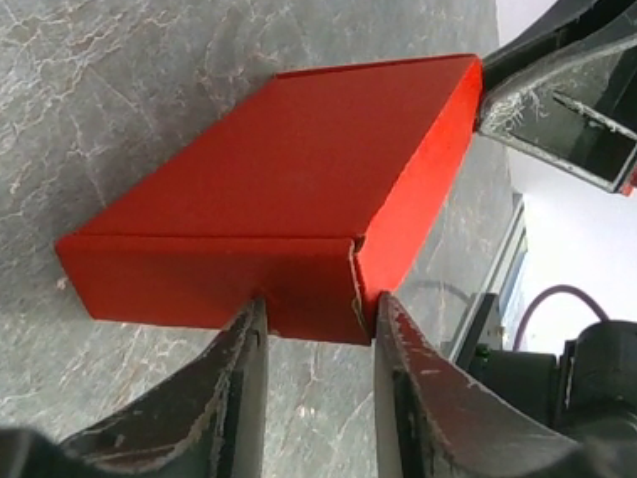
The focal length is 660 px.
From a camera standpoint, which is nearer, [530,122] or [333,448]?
[530,122]

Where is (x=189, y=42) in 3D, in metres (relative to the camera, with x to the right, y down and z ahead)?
(-0.042, -0.063, 0.211)

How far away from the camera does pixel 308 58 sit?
0.286 metres

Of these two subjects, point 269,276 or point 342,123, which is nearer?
point 269,276

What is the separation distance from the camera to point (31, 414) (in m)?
0.158

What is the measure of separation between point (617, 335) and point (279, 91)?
340 millimetres

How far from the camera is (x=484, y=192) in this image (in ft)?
1.956

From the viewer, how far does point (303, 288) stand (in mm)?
142

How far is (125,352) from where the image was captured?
0.613 ft

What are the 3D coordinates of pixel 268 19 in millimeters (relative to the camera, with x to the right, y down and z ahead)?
(-20, -85, 254)

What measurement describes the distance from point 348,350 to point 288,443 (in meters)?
0.068

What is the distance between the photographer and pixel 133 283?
0.529 ft

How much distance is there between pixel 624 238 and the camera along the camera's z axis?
0.732 meters

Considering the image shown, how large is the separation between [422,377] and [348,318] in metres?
0.046

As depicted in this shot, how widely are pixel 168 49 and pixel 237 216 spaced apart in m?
0.076

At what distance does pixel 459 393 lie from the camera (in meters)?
0.091

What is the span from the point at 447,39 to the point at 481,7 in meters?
0.124

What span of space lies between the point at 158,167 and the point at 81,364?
61mm

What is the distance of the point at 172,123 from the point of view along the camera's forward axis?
8.04 inches

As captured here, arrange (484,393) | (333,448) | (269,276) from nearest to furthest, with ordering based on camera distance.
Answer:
1. (484,393)
2. (269,276)
3. (333,448)

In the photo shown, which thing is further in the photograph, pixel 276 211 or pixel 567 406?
pixel 567 406

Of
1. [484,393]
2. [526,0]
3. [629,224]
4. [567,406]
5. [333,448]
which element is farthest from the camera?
[629,224]

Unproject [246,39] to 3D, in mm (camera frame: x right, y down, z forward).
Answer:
(-26, -73, 241)
